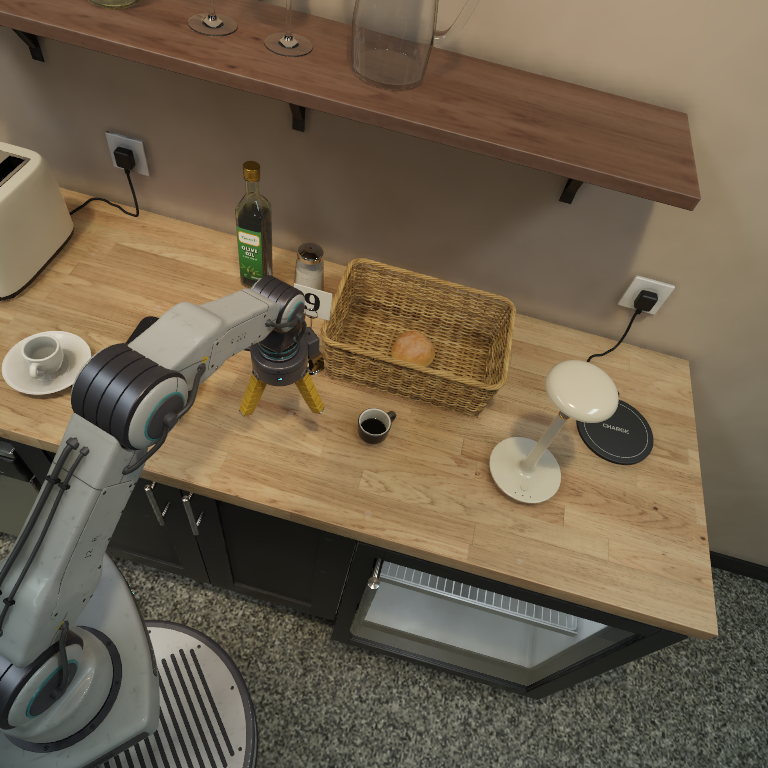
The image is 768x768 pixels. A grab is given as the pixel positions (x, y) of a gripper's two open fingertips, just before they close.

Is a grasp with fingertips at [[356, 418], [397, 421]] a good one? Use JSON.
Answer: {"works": true}

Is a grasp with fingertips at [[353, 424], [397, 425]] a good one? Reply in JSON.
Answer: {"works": true}

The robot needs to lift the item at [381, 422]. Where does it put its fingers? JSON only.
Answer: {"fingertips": [[350, 430], [392, 441]]}

